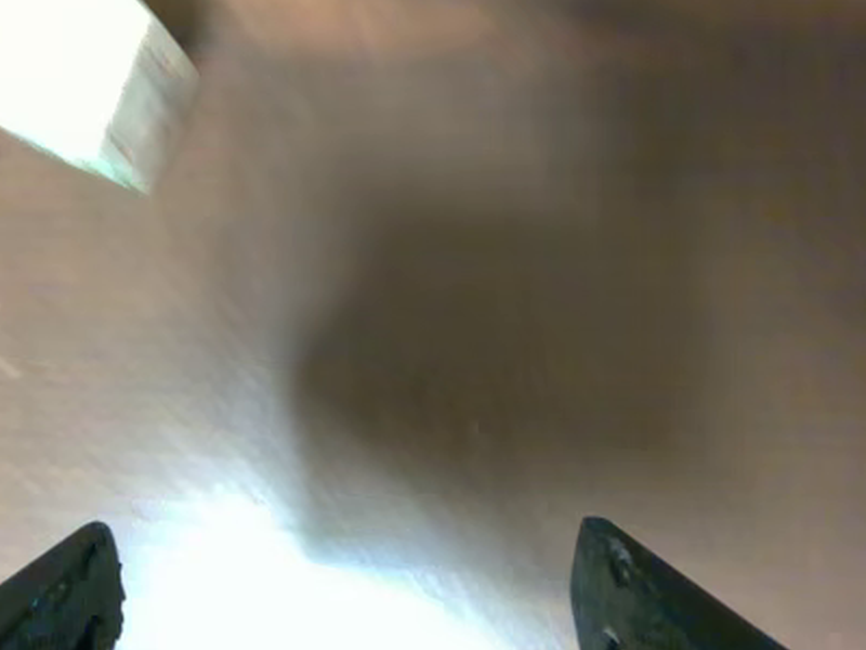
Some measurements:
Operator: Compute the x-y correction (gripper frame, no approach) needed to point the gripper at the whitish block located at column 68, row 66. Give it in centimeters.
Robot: Shift 5cm left and 6cm up.
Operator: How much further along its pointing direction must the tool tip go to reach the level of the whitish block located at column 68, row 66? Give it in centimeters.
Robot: It's 6cm.
